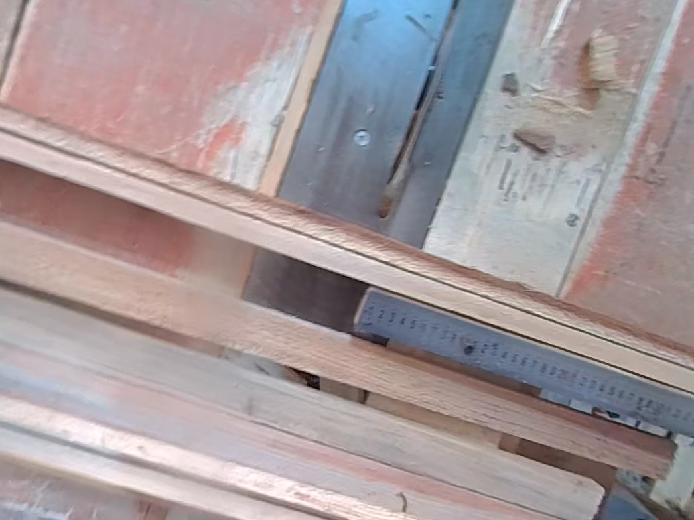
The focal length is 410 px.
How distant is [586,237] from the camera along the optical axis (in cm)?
41.8

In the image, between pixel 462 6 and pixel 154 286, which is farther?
pixel 462 6

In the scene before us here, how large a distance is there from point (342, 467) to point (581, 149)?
0.391 metres

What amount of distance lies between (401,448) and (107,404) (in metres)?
0.272

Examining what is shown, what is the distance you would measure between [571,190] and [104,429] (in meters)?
0.490

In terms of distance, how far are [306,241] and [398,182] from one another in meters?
0.118

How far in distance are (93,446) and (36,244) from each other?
0.180m

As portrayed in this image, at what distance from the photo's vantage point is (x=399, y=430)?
1.269ft

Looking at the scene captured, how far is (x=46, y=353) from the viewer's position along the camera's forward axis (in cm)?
36.7

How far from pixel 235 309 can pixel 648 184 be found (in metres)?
0.425

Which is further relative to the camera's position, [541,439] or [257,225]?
[541,439]

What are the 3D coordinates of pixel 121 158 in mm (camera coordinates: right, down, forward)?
(-185, -82, 349)

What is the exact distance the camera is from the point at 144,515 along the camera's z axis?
0.386 meters

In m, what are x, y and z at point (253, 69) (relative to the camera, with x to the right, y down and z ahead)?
(-0.086, -0.175, 0.396)

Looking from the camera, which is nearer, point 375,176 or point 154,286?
point 154,286

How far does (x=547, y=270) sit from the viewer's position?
417mm

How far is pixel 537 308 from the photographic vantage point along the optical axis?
369mm

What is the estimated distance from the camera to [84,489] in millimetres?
383

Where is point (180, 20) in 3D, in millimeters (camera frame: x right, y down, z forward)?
(-152, -216, 395)

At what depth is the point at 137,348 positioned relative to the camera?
1.216 feet

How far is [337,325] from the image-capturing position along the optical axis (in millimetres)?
403
